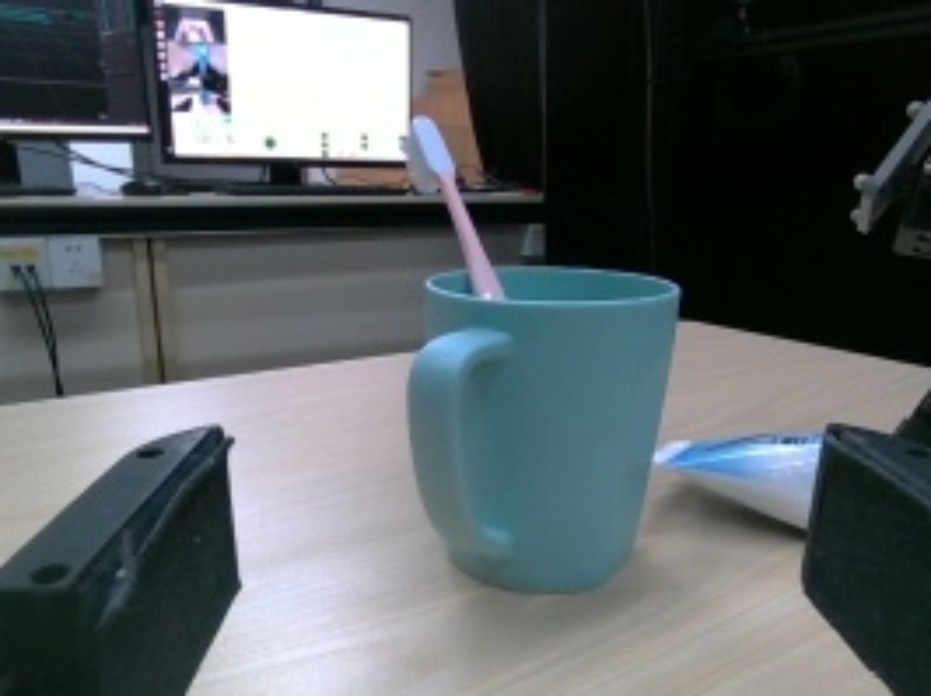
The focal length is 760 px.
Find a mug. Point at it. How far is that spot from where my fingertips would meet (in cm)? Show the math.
Where the fingertips would meet: pixel (509, 470), depth ~ 11.4 cm
Mug: pixel (551, 428), depth ~ 23.3 cm
Ahead = object depth - fingertip depth = 23.3 - 11.4 = 11.9 cm
Right of the fingertips ~ 2.3 cm
Down from the fingertips ~ -0.5 cm
Distance = sqrt(ahead**2 + right**2 + down**2) = sqrt(11.9**2 + 2.3**2 + (-0.5)**2) = 12.1 cm
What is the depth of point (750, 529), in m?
0.306
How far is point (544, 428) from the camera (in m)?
0.233
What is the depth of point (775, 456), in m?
0.289
